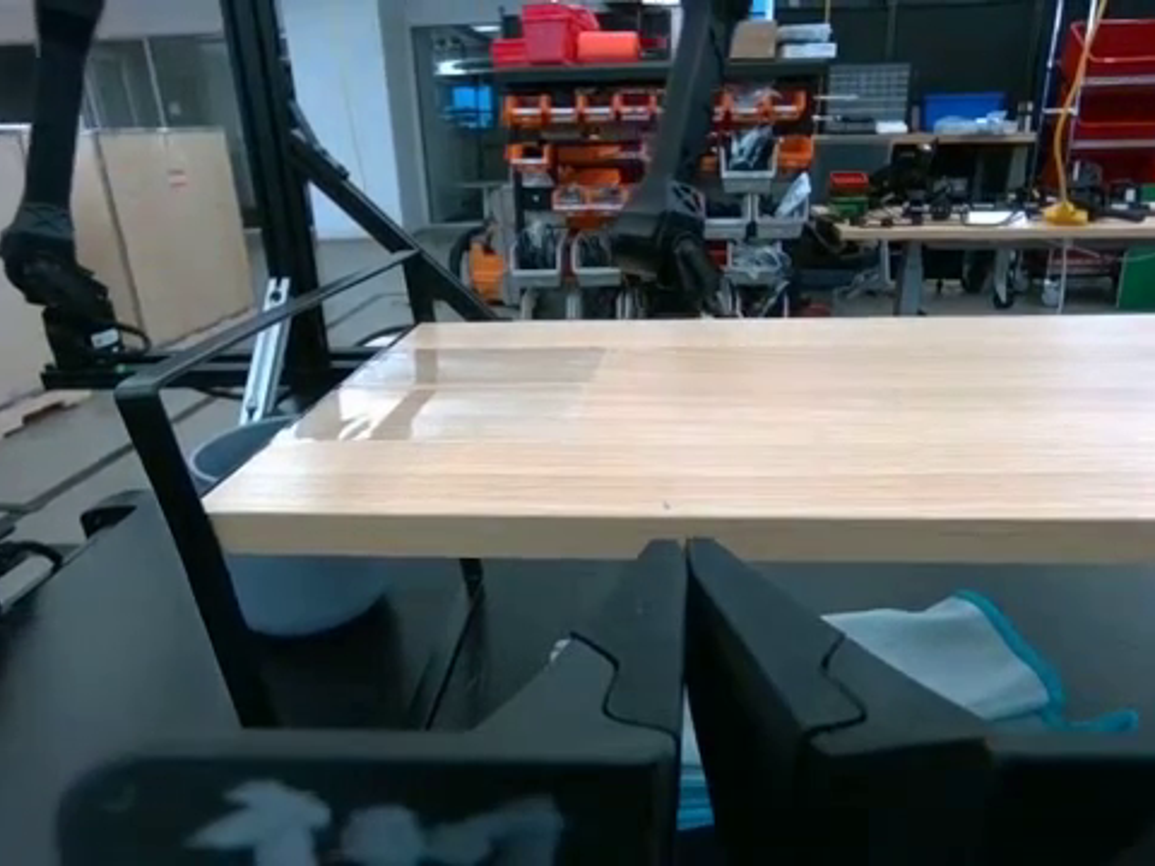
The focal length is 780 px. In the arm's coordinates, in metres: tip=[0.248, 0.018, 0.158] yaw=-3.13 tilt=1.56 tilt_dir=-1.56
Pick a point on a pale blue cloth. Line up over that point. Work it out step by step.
Pale blue cloth: at (963, 662)
Going straight down, the gripper lands at: (674, 742)
Gap right in the image ≈ 0.140 m
Gap up in the image ≈ 0.183 m
Image right, in the arm's axes = (cos(yaw), sin(yaw)) = (cos(-3.13), sin(-3.13)) = (-1.000, -0.012)
Image up, in the arm's axes = (-sin(yaw), cos(yaw)) = (0.012, -1.000)
Move = gap right × image right + gap up × image up = 0.140 × (-1.000, -0.012) + 0.183 × (0.012, -1.000) = (-0.138, -0.185) m
New position = tip + move = (0.248, 0.018) + (-0.138, -0.185) = (0.110, -0.167) m
Distance to move = √((-0.138)² + (-0.185)²) = 0.231 m
Lined up to begin with (within 0.02 m)? 0.231 ≥ 0.02, so no
